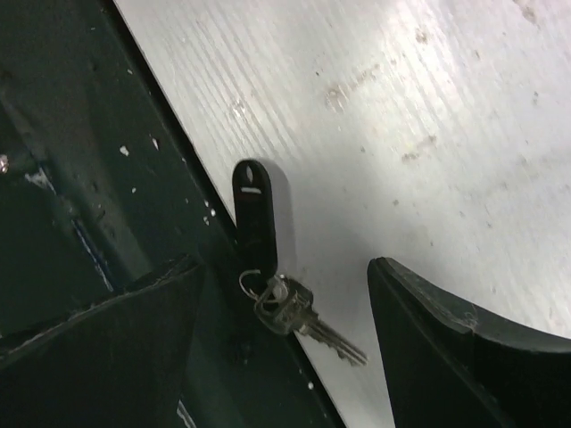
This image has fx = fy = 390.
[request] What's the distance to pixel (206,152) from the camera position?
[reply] about 15.7cm
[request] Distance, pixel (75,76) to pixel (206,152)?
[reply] about 6.3cm
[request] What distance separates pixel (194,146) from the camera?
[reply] about 15.7cm
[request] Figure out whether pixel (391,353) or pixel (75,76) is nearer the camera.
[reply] pixel (391,353)
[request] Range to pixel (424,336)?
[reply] about 8.4cm
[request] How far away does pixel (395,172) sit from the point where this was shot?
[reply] about 14.5cm
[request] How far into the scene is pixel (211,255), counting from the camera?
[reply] about 16.6cm
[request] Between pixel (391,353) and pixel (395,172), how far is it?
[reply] about 6.6cm
